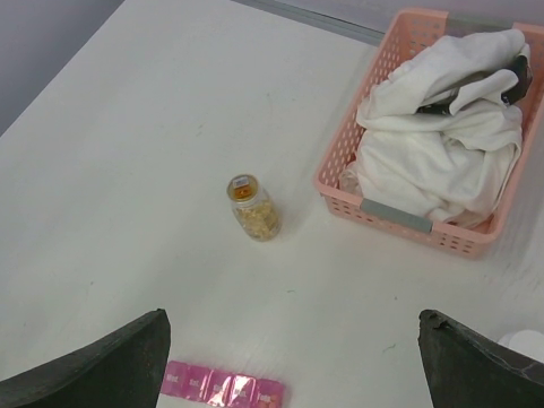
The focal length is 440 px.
| the jar @ <251, 205> side relative to gripper (left/right) | Left |
| the magenta-pink plastic pill-box strip @ <242, 392> fingertip range | 36.5 cm |
| the jar @ <251, 205> offset from the fingertips along pointing direction | 29.3 cm |
